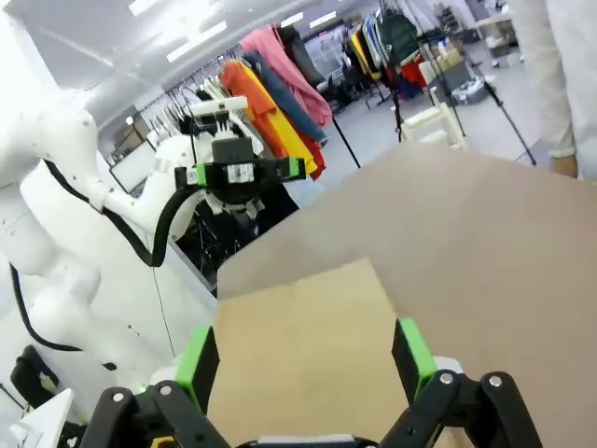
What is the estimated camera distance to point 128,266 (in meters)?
1.597

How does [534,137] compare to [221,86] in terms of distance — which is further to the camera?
[534,137]

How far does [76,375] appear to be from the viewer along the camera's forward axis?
1722 millimetres

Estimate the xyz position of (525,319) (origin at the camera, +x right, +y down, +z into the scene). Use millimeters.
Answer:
(223, 88, 273)

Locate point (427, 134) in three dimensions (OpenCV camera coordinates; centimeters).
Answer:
(104.9, -78.5, 255.2)

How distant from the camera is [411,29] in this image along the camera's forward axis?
3371 mm

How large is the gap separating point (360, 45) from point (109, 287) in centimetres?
454.1

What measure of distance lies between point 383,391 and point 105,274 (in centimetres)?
162.1

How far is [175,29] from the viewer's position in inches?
142.11

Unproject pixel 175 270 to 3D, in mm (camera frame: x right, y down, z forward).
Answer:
(-698, 222, 1809)

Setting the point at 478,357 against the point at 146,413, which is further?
the point at 478,357

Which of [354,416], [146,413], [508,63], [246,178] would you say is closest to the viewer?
[146,413]

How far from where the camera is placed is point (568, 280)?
0.879 feet

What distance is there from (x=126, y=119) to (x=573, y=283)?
6.490m

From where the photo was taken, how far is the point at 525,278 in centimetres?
31.0

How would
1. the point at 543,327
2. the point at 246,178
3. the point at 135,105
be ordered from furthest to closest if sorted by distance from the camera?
1. the point at 135,105
2. the point at 246,178
3. the point at 543,327

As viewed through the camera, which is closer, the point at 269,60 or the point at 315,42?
the point at 269,60

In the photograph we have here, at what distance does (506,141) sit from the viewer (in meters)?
2.168

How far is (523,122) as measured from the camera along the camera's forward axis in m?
2.202

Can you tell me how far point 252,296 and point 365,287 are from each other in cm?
24.4

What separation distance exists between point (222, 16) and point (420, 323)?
17.169ft

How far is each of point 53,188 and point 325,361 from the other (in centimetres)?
165.4

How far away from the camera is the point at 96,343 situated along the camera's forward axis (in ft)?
1.910
